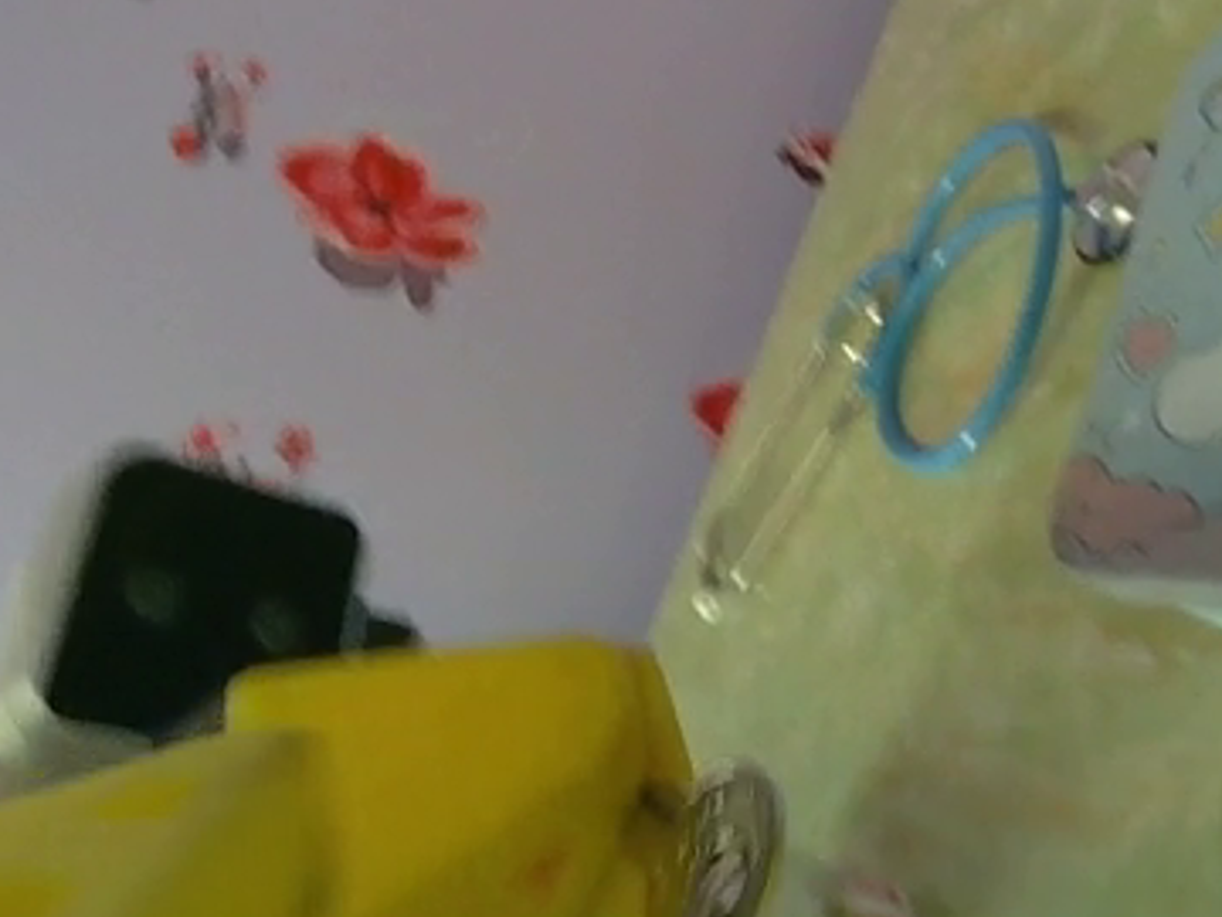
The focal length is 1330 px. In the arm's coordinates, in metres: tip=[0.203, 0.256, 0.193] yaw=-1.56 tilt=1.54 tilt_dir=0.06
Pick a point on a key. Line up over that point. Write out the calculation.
Key: at (724, 867)
Going straight down, the gripper lands: right of the image
Gap right in the image ≈ -0.018 m
Gap up in the image ≈ 0.007 m
Image right, in the arm's axes = (cos(yaw), sin(yaw)) = (cos(-1.56), sin(-1.56)) = (0.011, -1.000)
Image up, in the arm's axes = (-sin(yaw), cos(yaw)) = (1.000, 0.011)
Move = gap right × image right + gap up × image up = -0.018 × (0.011, -1.000) + 0.007 × (1.000, 0.011) = (0.007, 0.018) m
Goal = tip + move = (0.203, 0.256) + (0.007, 0.018) = (0.210, 0.274) m
Distance to move = √(0.007² + 0.018²) = 0.019 m
Lined up before the move (within 0.02 m)? 0.019 < 0.02, so yes
